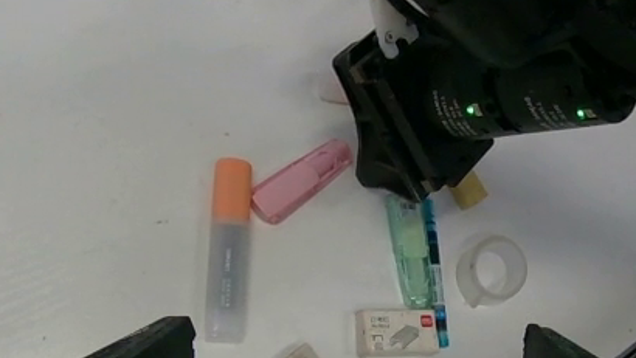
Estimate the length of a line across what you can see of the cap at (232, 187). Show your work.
Actual size ≈ 4.1 cm
Opposite edges: (230, 221), (234, 159)
Apparent size = √((234 − 230)² + (221 − 159)²) = 62 px
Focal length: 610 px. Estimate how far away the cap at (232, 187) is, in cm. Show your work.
Distance = focal length × actual size ÷ apparent size = 610 × 4.1 ÷ 62 = 40.3 cm
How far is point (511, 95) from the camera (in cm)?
28.8
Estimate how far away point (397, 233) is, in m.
0.43
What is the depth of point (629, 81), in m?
0.25
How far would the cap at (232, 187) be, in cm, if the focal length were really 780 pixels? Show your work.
Distance = focal length × actual size ÷ apparent size = 780 × 4.1 ÷ 62 = 51.6 cm
